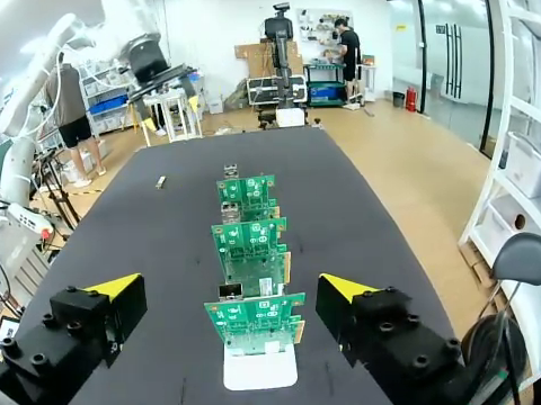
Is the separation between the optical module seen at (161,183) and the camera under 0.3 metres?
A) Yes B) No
B

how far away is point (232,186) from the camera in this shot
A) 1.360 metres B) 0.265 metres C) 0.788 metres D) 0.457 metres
B

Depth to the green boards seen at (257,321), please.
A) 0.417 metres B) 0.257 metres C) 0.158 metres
C

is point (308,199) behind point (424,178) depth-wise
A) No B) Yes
A

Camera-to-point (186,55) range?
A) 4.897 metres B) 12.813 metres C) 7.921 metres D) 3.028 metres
D

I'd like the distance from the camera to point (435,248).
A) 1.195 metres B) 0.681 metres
A

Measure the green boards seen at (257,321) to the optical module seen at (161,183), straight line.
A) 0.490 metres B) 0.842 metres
A

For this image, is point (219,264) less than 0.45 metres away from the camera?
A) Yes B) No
A

